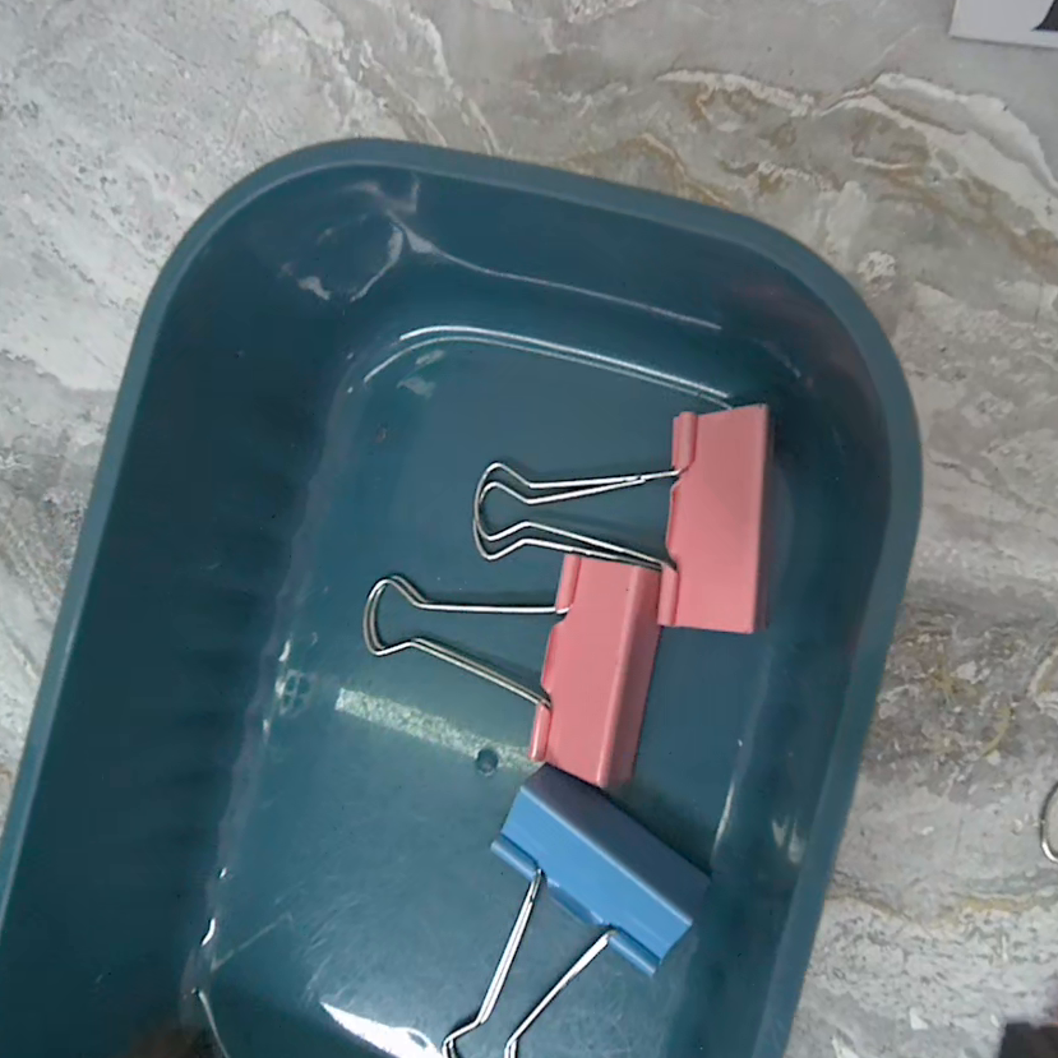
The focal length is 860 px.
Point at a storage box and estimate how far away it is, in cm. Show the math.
Position in the image: (60, 758)
Edges: (42, 681), (829, 884)
Size in the image = √((829 - 42)² + (884 - 681)²) = 813 px
Physical size ≈ 16.5 cm
Distance from the camera = focal length × physical size / size in the image = 860 × 16.5 / 813 = 17.5 cm
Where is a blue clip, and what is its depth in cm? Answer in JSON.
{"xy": [595, 876], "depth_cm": 20.9}
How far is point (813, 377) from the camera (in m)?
0.192
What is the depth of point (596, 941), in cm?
22.2
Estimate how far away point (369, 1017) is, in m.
0.233
